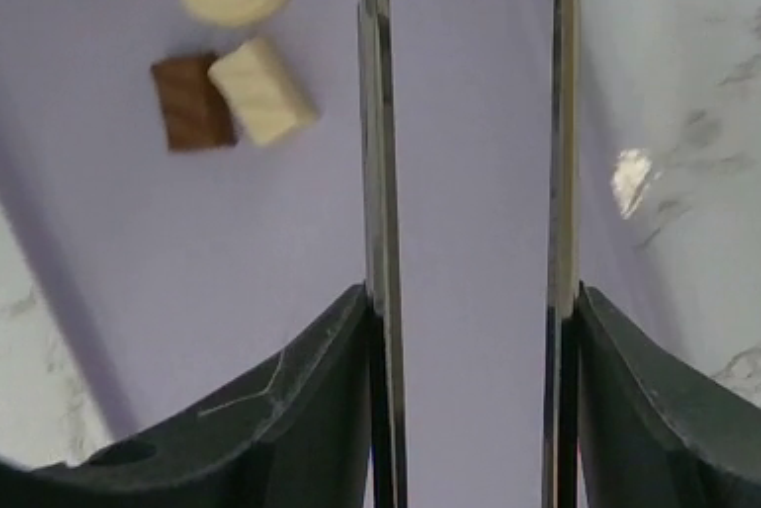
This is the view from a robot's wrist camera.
The longest visible dimension of the chocolate seen at (194, 111) is thirty-two millimetres.
Side to side, the width of the chocolate seen at (194, 111) is about twenty-two millimetres.
The camera is separated from the chocolate seen at (194, 111) by two hundred seventy-two millimetres.
